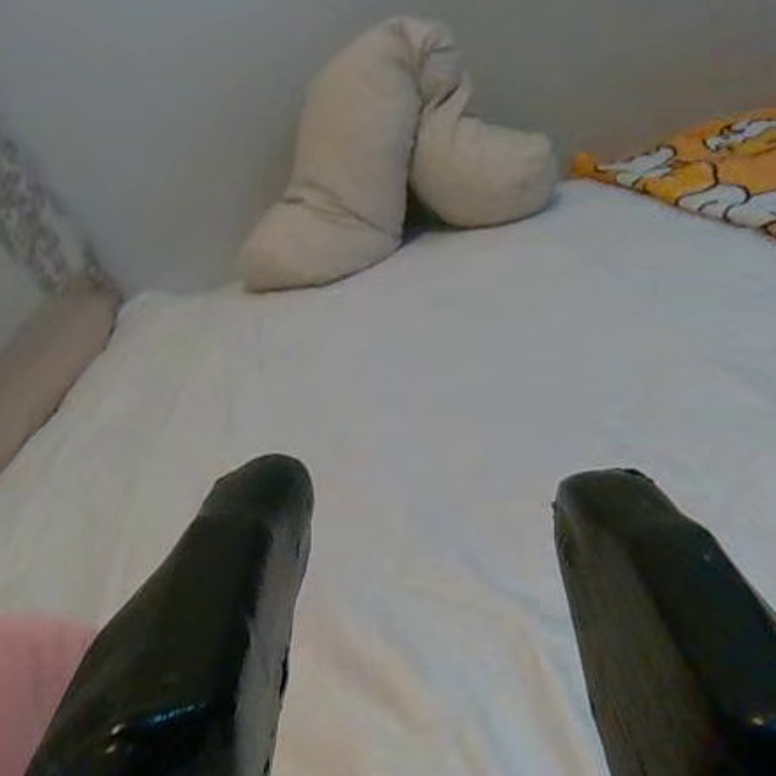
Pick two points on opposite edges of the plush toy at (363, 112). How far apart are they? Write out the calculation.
Actual span ≈ 25.5 cm
Opposite edges: (343, 48), (402, 229)
Span in pixels = √((402 - 343)² + (229 - 48)²) = 190 px
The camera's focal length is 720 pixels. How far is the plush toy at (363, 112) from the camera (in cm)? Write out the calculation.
Distance = focal length · actual span / span in pixels = 720 · 25.5 / 190 = 96.6 cm
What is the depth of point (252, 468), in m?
0.10
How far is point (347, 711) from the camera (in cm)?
34.3
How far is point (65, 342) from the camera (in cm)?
97.2
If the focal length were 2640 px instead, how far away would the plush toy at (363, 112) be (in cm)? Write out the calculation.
Distance = focal length · actual span / span in pixels = 2640 · 25.5 / 190 = 354.3 cm
